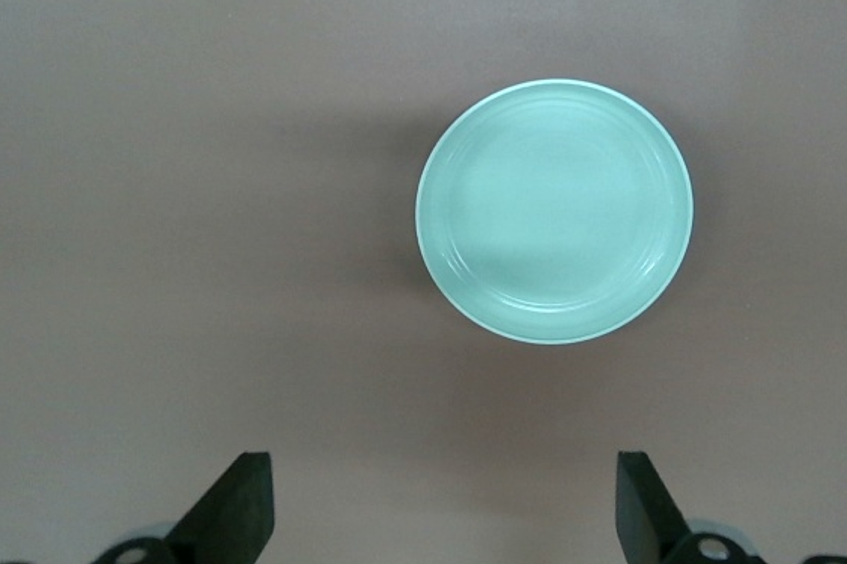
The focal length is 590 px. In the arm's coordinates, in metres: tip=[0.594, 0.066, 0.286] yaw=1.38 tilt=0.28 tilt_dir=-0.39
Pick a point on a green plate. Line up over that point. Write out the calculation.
Green plate: at (554, 211)
Spot straight below the gripper: (489, 189)
Gap right in the image ≈ 0.048 m
Gap up in the image ≈ -0.017 m
Image right, in the arm's axes = (cos(yaw), sin(yaw)) = (cos(1.38), sin(1.38)) = (0.190, 0.982)
Image up, in the arm's axes = (-sin(yaw), cos(yaw)) = (-0.982, 0.190)
Move = gap right × image right + gap up × image up = 0.048 × (0.190, 0.982) + (-0.017) × (-0.982, 0.190) = (0.026, 0.044) m
New position = tip + move = (0.594, 0.066) + (0.026, 0.044) = (0.620, 0.110) m
Distance to move = √(0.026² + 0.044²) = 0.051 m
Lined up to begin with (within 0.02 m)? 0.051 ≥ 0.02, so no
